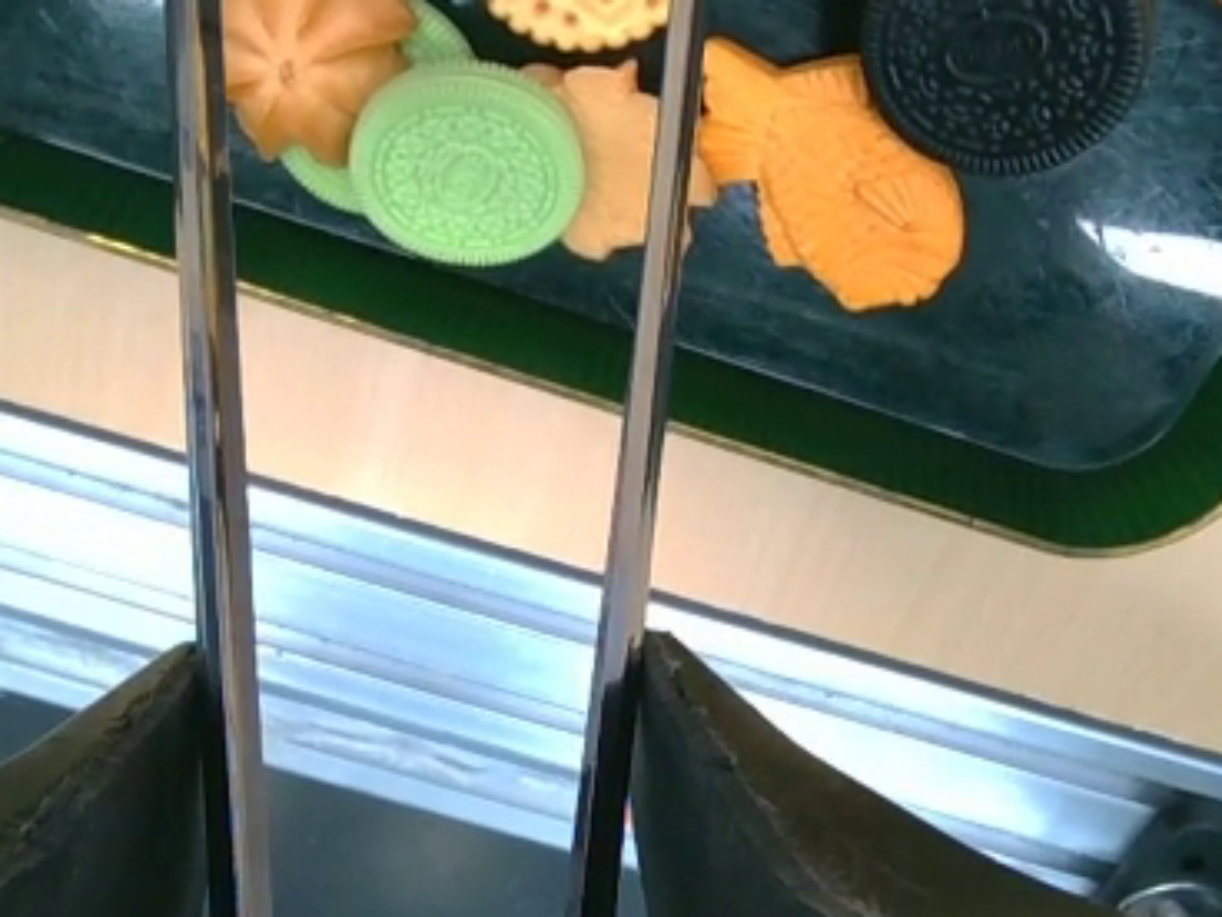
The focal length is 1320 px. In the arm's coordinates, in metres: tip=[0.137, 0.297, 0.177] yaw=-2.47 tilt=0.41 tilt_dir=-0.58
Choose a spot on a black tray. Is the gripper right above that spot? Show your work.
Black tray: pixel (1064, 343)
Spot straight below the gripper: (542, 275)
Gap right in the image ≈ 0.108 m
Gap up in the image ≈ -0.013 m
Image right, in the arm's axes = (cos(yaw), sin(yaw)) = (cos(-2.47), sin(-2.47)) = (-0.783, -0.622)
Image up, in the arm's axes = (-sin(yaw), cos(yaw)) = (0.622, -0.783)
Move = gap right * image right + gap up * image up = 0.108 * (-0.783, -0.622) + (-0.013) * (0.622, -0.783) = (-0.093, -0.057) m
Goal = tip + move = (0.137, 0.297) + (-0.093, -0.057) = (0.044, 0.240) m
Length of the move = sqrt((-0.093)^2 + (-0.057)^2) = 0.109 m
Lined up (within 0.02 m)? 0.109 >= 0.02, so no
